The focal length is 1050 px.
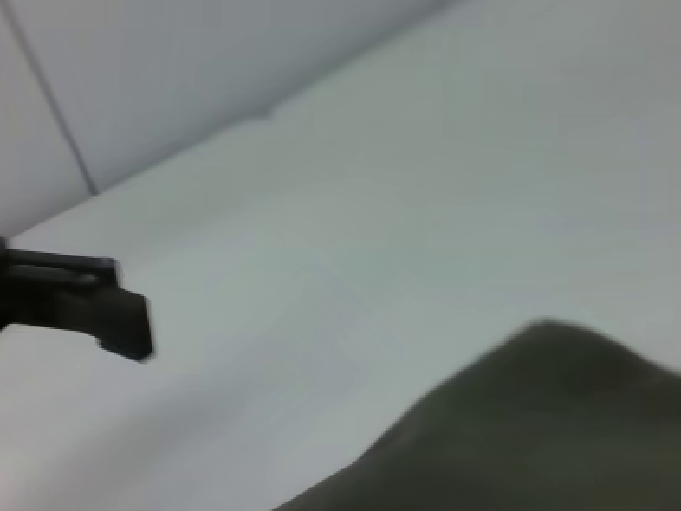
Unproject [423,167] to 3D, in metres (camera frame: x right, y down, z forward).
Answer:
(0.055, -0.059, 0.695)

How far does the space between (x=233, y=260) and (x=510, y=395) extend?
0.255 meters

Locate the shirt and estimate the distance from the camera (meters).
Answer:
(576, 499), 0.394 meters

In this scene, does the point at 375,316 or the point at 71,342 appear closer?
the point at 375,316

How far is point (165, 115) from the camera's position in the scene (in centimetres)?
88.7

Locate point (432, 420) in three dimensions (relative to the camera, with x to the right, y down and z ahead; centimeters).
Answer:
(4.0, 7.2, 45.9)

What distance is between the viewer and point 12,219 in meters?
0.846

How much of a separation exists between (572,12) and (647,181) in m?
0.318

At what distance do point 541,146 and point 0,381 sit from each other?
0.360 m

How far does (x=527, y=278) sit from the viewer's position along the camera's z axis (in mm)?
537

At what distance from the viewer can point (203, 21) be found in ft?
2.876

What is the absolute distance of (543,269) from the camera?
0.539 m

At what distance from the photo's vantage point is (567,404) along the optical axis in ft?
1.450

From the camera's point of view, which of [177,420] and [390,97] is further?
[390,97]

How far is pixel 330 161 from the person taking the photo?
753 mm

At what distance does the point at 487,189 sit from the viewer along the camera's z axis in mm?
638

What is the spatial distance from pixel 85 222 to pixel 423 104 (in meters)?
0.273

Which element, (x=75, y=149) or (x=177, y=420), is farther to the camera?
(x=75, y=149)
